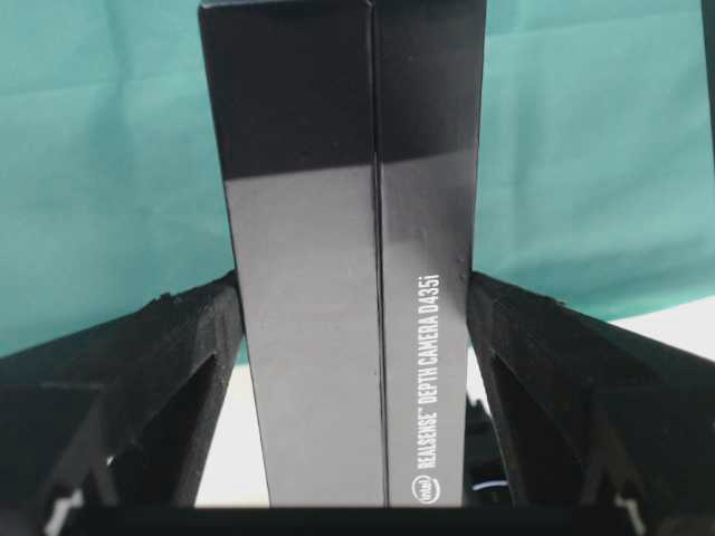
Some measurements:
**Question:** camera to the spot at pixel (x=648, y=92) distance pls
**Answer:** 50.7 centimeters

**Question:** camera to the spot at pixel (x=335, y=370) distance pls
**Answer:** 16.4 centimeters

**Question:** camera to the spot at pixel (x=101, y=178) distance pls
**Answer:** 47.5 centimeters

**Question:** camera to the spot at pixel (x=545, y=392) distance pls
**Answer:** 11.0 centimeters

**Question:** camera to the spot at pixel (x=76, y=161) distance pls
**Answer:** 46.8 centimeters

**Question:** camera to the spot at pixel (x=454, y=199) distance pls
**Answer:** 14.7 centimeters

